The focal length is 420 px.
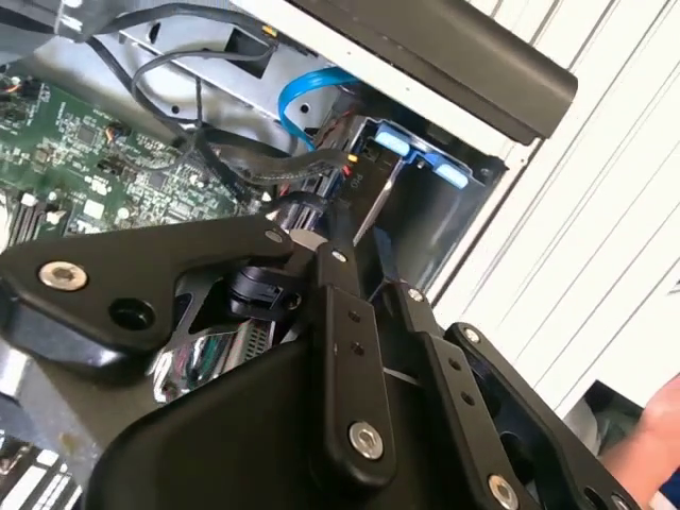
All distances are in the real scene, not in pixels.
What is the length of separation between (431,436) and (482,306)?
343 millimetres

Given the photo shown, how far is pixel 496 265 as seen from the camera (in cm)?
38.6

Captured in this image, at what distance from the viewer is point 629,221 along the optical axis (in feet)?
1.231

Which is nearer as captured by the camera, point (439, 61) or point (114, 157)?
point (439, 61)

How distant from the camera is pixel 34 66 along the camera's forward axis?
0.311 meters

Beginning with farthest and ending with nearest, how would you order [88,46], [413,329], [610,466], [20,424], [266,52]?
[610,466] → [88,46] → [266,52] → [413,329] → [20,424]

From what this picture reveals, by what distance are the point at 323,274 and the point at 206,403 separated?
0.048m

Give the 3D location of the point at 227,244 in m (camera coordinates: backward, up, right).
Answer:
(-0.099, 0.002, -0.026)

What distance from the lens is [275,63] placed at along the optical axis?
23.7cm

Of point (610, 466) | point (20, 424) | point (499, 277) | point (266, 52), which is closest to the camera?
point (20, 424)

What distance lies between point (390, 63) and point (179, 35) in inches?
5.07

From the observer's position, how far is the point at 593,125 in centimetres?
34.7

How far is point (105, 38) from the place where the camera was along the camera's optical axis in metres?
0.298

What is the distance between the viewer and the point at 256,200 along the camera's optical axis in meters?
0.327

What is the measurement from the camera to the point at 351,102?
221 mm

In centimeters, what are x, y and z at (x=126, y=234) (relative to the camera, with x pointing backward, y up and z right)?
(-8.4, 0.4, -4.3)

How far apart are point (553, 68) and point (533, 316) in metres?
0.280

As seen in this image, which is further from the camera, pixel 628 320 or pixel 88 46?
pixel 628 320

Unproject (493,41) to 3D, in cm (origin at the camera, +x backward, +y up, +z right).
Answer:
(-17.8, 9.0, 6.6)

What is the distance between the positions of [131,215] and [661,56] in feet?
1.447

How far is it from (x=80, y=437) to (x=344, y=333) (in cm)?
4.8

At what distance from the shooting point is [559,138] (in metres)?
0.350
